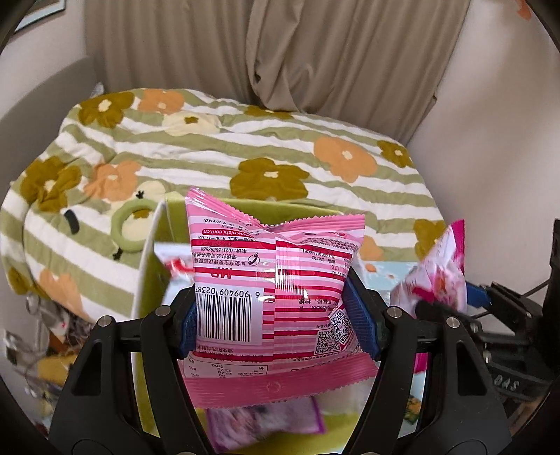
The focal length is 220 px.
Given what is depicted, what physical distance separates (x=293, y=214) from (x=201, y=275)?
227 millimetres

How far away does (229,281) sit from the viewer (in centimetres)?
8.4

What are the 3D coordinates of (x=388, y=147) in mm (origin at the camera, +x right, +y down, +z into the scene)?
(640, -402, 1111)

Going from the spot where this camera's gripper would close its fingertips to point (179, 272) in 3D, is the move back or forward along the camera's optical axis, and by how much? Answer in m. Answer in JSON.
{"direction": "forward", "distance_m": 0.075}

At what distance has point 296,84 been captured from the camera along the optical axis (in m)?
1.004

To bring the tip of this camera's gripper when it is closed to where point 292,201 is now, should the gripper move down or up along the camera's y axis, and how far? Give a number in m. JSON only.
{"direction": "up", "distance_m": 0.082}

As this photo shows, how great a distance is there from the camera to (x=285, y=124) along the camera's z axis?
978 mm

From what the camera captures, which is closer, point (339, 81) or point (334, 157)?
point (334, 157)

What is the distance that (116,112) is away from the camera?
0.680 metres

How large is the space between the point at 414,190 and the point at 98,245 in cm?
130.6

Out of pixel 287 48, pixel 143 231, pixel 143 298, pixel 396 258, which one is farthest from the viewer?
pixel 287 48

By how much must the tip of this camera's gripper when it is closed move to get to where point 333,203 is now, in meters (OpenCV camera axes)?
(0.188, -0.078, 0.611)

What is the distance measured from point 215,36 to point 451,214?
5.065 feet

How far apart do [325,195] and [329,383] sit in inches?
27.76

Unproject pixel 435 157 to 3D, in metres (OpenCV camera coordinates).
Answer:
(0.923, -0.343, 0.995)

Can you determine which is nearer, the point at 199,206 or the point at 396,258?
the point at 199,206

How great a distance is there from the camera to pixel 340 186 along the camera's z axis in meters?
0.809

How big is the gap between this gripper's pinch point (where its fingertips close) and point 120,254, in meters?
0.603

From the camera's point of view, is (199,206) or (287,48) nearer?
(199,206)

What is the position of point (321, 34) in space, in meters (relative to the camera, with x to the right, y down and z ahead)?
(0.215, -0.924, 0.791)

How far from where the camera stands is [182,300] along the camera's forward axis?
0.080 metres

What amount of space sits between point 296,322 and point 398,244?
754mm

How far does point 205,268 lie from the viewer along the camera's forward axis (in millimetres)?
85

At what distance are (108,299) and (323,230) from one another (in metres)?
0.644

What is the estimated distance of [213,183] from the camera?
700 millimetres

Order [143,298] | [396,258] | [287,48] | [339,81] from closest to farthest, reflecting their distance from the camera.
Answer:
[143,298]
[396,258]
[287,48]
[339,81]

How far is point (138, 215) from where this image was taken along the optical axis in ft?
1.933
